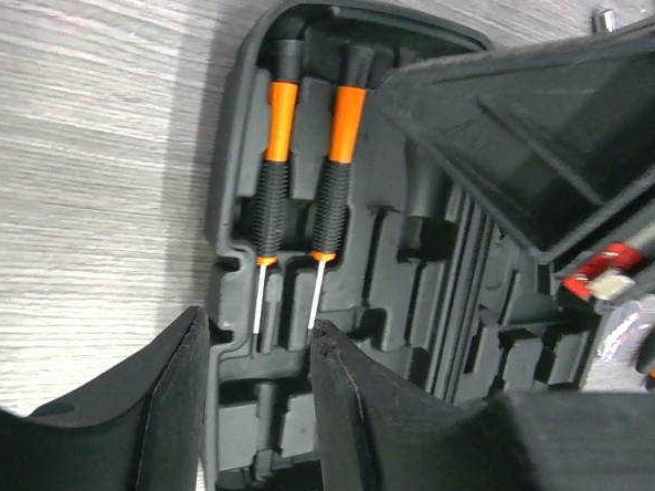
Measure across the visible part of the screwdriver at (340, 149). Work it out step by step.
Physical size ≈ 13.1 cm
Edge pixels: (309, 330), (358, 46)
Size in the image = √((358 − 309)² + (330 − 46)²) = 288 px
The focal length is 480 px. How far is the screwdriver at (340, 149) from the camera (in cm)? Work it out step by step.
Distance from the camera = focal length × physical size / size in the image = 480 × 13.1 / 288 = 21.8 cm
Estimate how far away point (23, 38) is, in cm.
17.4
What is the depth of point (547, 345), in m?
0.34
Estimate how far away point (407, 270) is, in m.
0.26
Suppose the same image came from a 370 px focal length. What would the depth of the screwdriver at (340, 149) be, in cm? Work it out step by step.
Distance from the camera = focal length × physical size / size in the image = 370 × 13.1 / 288 = 16.8 cm
